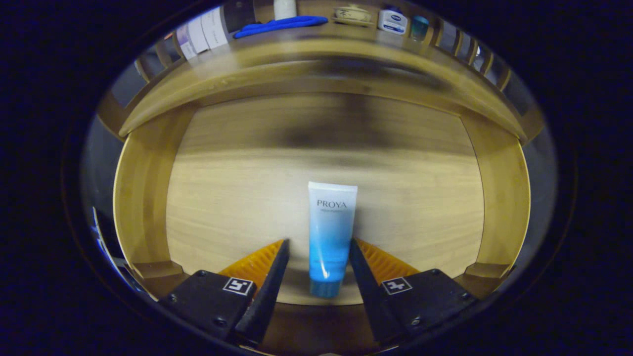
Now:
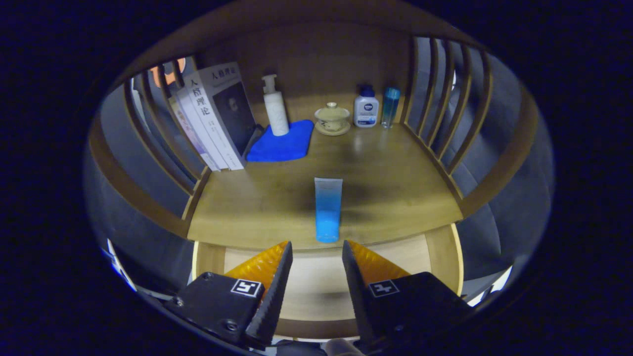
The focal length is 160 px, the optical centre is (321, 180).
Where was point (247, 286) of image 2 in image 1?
on the gripper
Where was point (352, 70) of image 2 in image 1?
out of view
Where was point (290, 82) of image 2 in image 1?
out of view
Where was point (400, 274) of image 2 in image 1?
on the gripper
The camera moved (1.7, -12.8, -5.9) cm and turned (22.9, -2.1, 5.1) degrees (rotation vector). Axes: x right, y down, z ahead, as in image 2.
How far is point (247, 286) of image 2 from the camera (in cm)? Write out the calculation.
Match in image 1: it moves with the camera, so can't triangulate
Depth by eye ~ 5.9 cm
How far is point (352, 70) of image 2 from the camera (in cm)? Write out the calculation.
Match in image 1: out of view, so can't triangulate
Depth by eye ~ 27.4 cm
